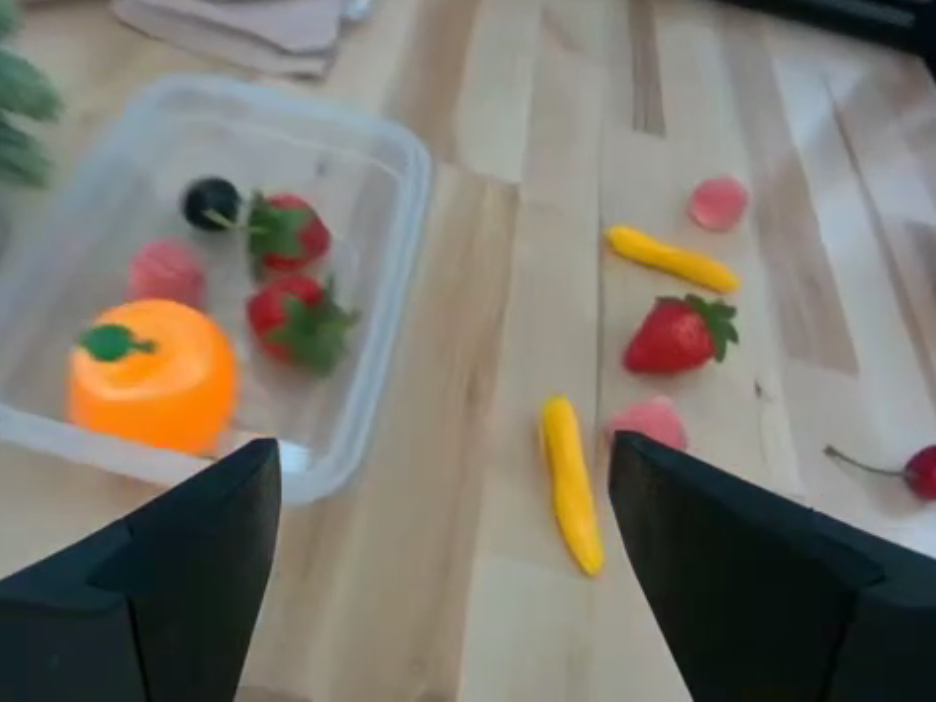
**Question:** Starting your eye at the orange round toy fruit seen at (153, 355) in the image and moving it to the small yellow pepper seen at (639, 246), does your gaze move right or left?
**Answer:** right

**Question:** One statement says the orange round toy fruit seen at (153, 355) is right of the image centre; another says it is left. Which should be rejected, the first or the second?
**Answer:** the first

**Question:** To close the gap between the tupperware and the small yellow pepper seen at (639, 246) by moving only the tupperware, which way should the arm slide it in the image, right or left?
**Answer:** right

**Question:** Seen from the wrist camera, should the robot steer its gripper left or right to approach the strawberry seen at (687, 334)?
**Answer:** right

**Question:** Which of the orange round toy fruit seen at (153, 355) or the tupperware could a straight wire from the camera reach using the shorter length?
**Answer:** the orange round toy fruit

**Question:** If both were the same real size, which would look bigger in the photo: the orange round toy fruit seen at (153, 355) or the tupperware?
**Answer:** the orange round toy fruit

